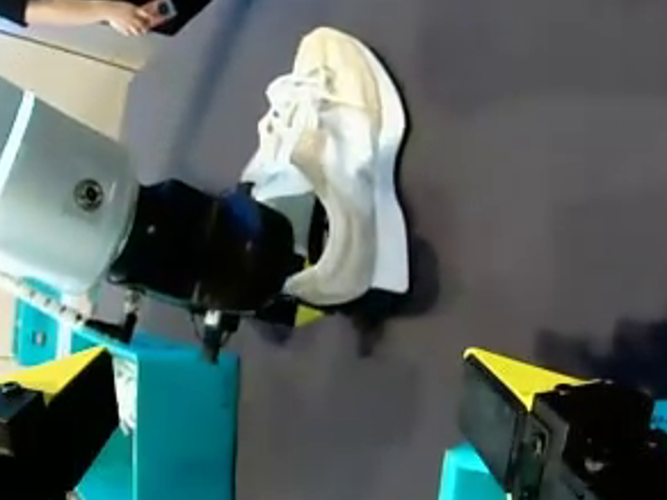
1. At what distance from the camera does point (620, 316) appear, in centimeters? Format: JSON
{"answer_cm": 29.0}
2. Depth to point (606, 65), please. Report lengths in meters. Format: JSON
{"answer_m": 0.304}
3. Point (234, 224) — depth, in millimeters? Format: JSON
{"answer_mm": 276}
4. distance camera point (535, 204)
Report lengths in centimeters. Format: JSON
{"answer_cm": 34.7}
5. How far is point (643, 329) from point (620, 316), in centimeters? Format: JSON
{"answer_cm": 2.0}
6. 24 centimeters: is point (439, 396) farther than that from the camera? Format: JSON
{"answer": true}
